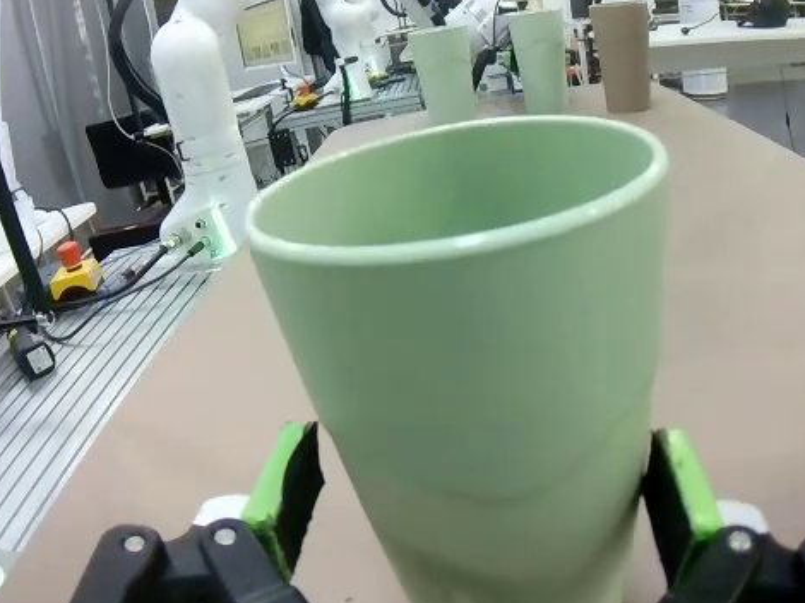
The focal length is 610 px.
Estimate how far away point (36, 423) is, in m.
0.598
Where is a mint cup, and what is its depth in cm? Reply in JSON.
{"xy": [463, 273], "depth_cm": 7.7}
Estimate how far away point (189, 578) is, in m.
0.082
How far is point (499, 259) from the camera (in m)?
0.076
